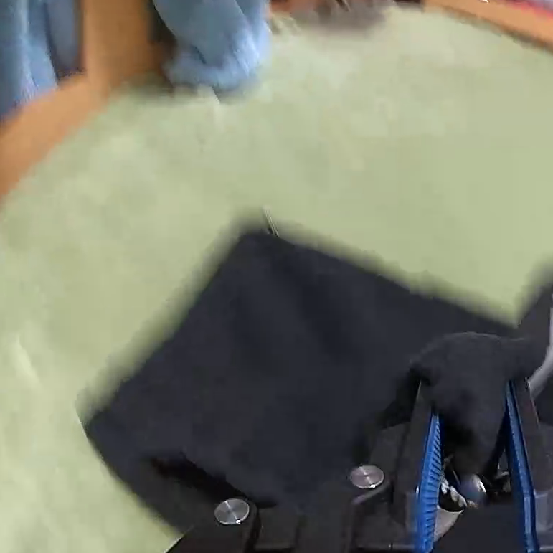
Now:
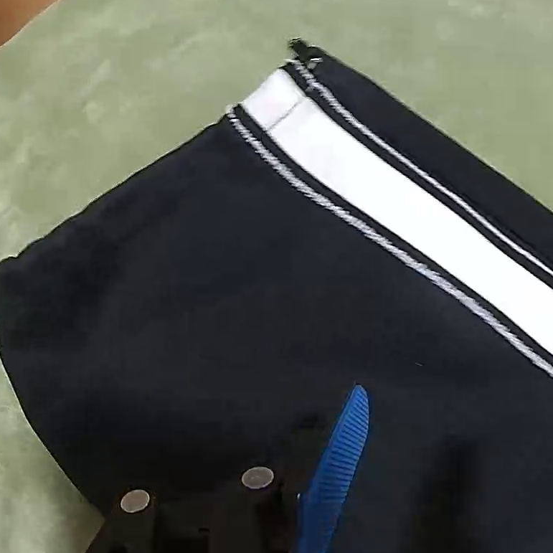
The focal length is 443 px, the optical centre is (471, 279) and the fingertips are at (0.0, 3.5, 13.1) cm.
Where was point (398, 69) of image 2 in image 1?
[328, 194]
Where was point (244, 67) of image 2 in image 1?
[202, 210]
